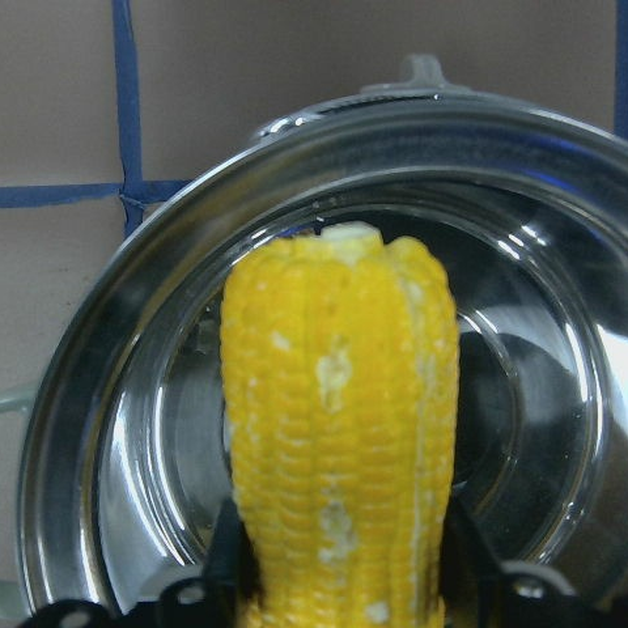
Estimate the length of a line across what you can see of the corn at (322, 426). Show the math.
Physical size ≈ 5.2 cm
Endpoints: (228, 426), (455, 426)
Size in pixels = 455 - 228 = 227 px
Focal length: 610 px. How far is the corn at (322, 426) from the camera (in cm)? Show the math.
Depth = focal length * physical size / size in pixels = 610 * 5.2 / 227 = 14.0 cm
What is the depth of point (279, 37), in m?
0.279
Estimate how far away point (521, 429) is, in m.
0.269
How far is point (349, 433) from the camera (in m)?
0.129
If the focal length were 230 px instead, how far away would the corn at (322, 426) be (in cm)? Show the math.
Depth = focal length * physical size / size in pixels = 230 * 5.2 / 227 = 5.3 cm
